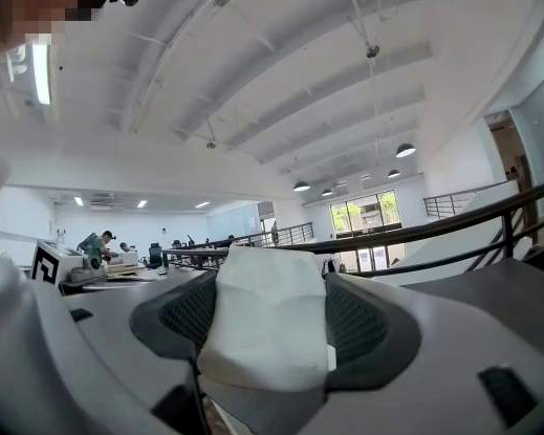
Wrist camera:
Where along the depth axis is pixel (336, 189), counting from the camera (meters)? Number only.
7.30
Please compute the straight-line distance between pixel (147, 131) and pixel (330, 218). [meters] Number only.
7.72
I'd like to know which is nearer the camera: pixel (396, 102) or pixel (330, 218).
pixel (396, 102)
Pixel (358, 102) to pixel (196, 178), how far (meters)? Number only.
4.76
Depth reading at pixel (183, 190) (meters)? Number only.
3.54
